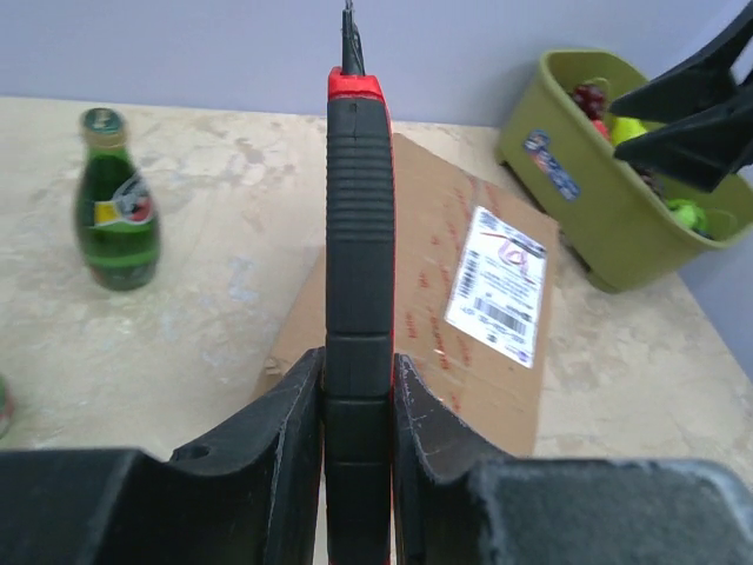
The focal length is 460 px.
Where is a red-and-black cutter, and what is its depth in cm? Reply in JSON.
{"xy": [357, 383], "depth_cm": 11.3}
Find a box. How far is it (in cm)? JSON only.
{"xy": [492, 387], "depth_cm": 31.3}
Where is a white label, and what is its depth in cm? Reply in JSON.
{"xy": [495, 299], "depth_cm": 35.5}
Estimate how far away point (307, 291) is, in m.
0.301
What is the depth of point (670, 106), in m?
0.402
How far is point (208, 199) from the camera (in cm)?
53.2
